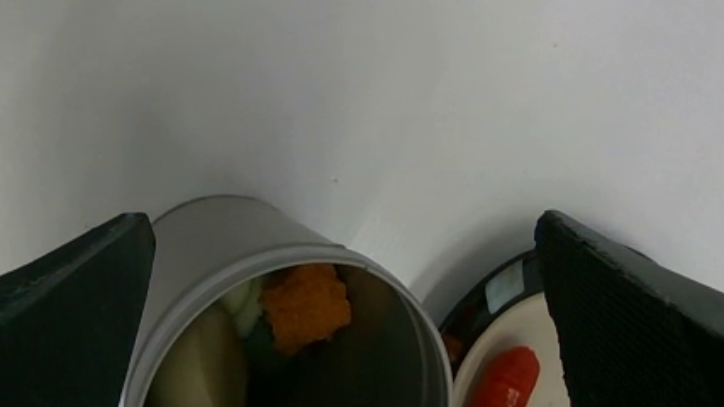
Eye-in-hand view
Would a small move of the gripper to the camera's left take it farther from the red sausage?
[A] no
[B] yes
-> B
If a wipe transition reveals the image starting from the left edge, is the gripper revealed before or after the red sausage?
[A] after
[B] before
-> B
